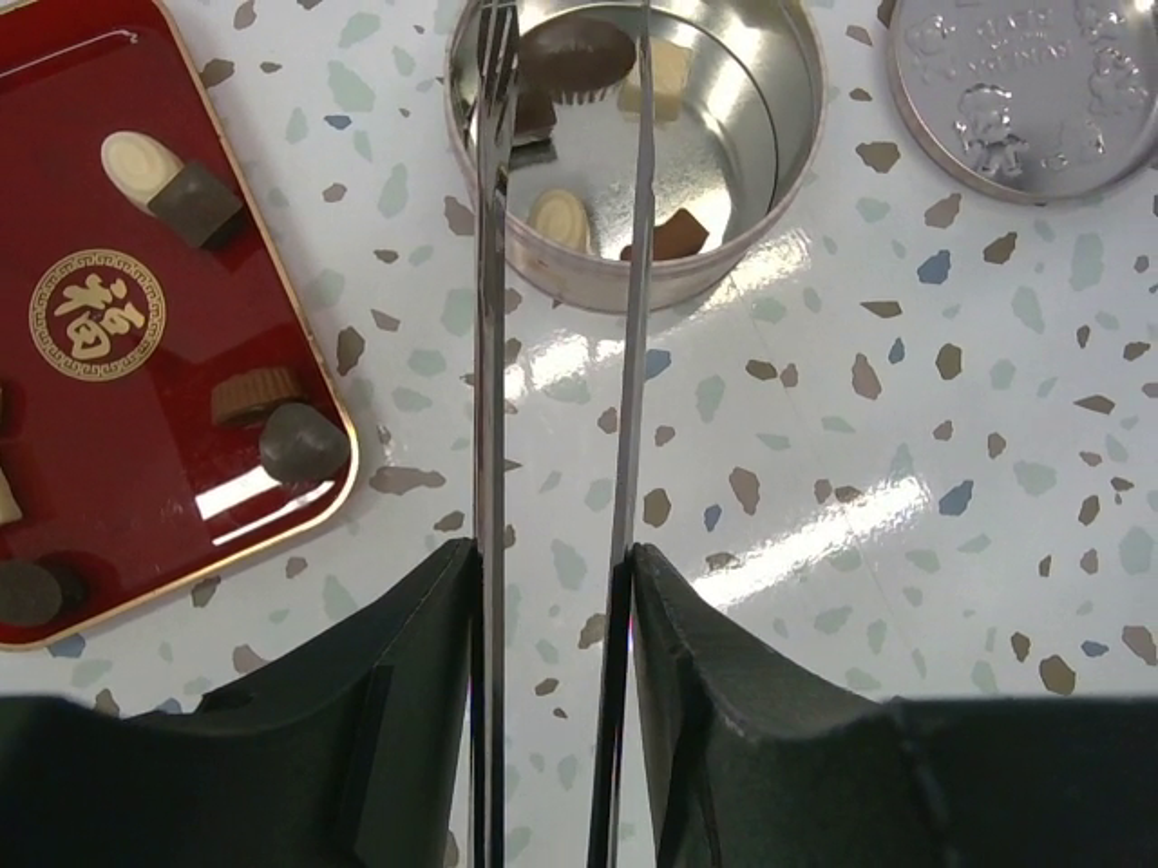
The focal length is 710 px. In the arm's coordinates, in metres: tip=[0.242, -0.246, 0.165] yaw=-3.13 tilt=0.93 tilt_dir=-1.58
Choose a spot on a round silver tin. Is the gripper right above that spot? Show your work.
Round silver tin: pixel (1026, 98)
Where the gripper would land: (557, 528)
Offset right in the image ≈ 0.210 m
Offset up in the image ≈ 0.194 m
Image right, in the arm's axes = (cos(yaw), sin(yaw)) = (cos(-3.13), sin(-3.13)) = (-1.000, -0.012)
Image up, in the arm's axes = (-sin(yaw), cos(yaw)) = (0.012, -1.000)
Move = offset right × image right + offset up × image up = 0.210 × (-1.000, -0.012) + 0.194 × (0.012, -1.000) = (-0.208, -0.197) m
Goal = tip + move = (0.242, -0.246) + (-0.208, -0.197) = (0.034, -0.443) m
Length of the move = √((-0.208)² + (-0.197)²) = 0.286 m
Lined up (within 0.02 m)? 0.286 ≥ 0.02, so no
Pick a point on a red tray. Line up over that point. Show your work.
Red tray: pixel (147, 496)
Where the gripper would land: (557, 528)
Offset right in the image ≈ -0.170 m
Offset up in the image ≈ 0.012 m
Image right, in the arm's axes = (cos(yaw), sin(yaw)) = (cos(-3.13), sin(-3.13)) = (-1.000, -0.012)
Image up, in the arm's axes = (-sin(yaw), cos(yaw)) = (0.012, -1.000)
Move = offset right × image right + offset up × image up = -0.170 × (-1.000, -0.012) + 0.012 × (0.012, -1.000) = (0.170, -0.010) m
Goal = tip + move = (0.242, -0.246) + (0.170, -0.010) = (0.412, -0.256) m
Length of the move = √(0.170² + (-0.010)²) = 0.170 m
Lined up before moving (within 0.02 m)? 0.170 ≥ 0.02, so no
